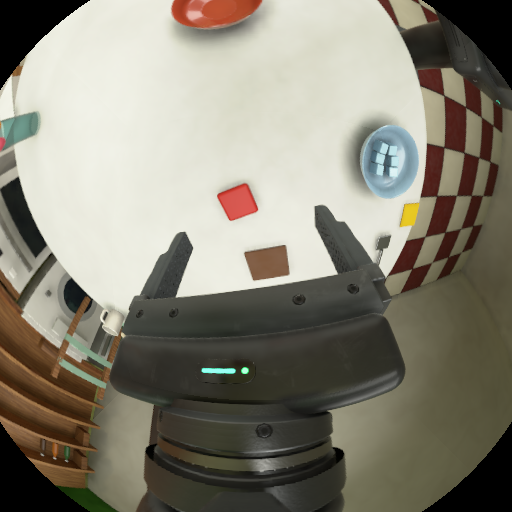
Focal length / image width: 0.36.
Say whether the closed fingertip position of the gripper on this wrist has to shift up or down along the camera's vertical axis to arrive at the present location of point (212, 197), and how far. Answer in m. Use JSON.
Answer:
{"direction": "up", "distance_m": 0.091}

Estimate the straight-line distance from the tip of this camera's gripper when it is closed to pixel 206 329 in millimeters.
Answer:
106

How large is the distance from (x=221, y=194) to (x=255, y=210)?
0.239 ft

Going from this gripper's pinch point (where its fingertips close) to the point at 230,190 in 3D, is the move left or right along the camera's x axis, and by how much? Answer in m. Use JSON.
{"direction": "left", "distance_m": 0.041}

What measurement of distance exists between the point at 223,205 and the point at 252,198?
0.057 metres

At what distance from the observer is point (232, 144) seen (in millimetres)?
279

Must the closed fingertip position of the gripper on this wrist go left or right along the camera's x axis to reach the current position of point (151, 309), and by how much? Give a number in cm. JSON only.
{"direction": "left", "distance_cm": 4.2}

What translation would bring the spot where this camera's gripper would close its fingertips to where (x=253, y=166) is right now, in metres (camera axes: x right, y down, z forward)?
(0.001, -0.138, 0.154)

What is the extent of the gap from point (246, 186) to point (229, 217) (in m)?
0.073

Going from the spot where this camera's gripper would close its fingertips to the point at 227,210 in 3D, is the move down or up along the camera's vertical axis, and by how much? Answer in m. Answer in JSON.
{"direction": "up", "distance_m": 0.065}

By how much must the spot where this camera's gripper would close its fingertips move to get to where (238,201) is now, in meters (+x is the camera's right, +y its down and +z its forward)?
(-0.027, -0.079, 0.184)

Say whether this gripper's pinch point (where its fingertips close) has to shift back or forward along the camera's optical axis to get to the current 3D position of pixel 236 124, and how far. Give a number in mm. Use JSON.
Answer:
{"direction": "forward", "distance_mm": 103}

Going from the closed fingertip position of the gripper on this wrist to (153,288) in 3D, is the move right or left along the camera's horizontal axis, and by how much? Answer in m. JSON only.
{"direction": "left", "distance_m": 0.059}

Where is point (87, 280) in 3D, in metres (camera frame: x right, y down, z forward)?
(-0.670, 0.097, 0.509)

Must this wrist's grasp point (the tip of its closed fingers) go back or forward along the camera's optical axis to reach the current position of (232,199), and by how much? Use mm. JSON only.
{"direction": "forward", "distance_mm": 181}

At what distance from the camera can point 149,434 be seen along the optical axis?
1.066m

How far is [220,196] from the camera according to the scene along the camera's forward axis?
32.9 cm

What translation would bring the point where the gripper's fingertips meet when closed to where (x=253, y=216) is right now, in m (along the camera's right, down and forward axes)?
(0.001, -0.058, 0.221)

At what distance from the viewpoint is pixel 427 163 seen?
2.678ft

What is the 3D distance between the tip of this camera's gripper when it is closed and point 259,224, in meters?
0.238
